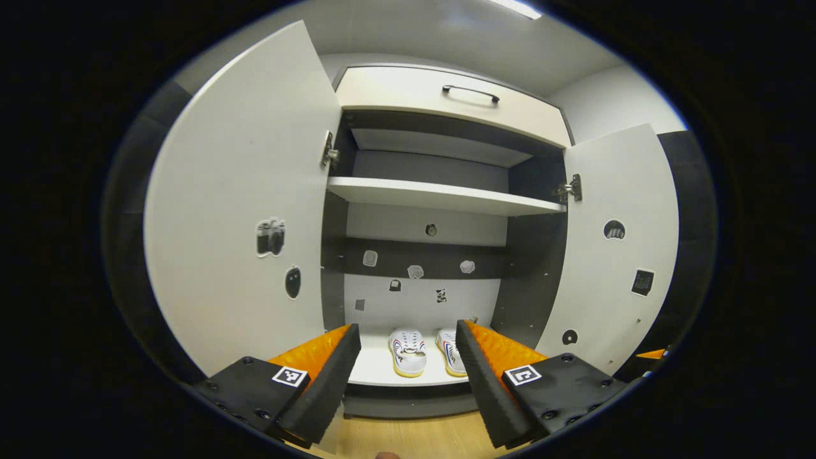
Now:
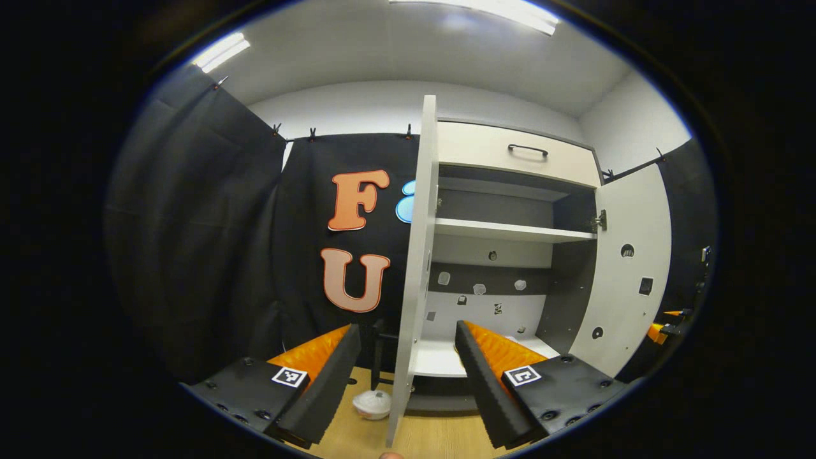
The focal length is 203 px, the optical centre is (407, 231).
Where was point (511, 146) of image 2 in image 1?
[447, 87]
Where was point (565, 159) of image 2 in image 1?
[523, 109]
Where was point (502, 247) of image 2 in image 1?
[442, 219]
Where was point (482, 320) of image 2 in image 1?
[424, 310]
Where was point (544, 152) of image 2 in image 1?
[494, 97]
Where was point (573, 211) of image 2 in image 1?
[535, 178]
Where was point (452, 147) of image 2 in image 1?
[365, 88]
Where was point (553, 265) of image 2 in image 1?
[509, 243]
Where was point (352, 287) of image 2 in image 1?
hidden
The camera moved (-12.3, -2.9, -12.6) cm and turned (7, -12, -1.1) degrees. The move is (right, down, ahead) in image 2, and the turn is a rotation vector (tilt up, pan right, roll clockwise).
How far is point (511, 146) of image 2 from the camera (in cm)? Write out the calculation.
In image 1: (447, 87)
Lens distortion: too large to triangulate
Estimated depth ~ 43.5 cm
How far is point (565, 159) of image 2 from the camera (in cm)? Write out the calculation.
In image 1: (523, 109)
Lens distortion: too large to triangulate
Estimated depth ~ 41.3 cm
